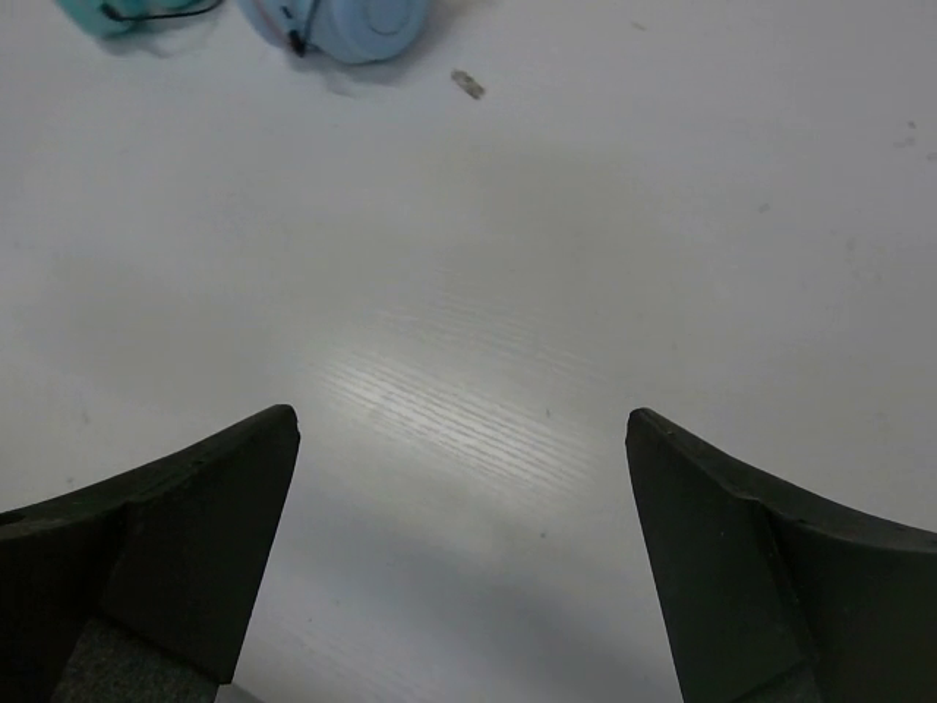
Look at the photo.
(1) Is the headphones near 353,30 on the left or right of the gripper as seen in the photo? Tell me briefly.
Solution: From the hand's current position, the headphones near 353,30 is to the left.
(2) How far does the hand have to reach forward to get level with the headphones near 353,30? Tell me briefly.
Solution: The approach depth from the fingertips to the headphones near 353,30 is about 304 millimetres.
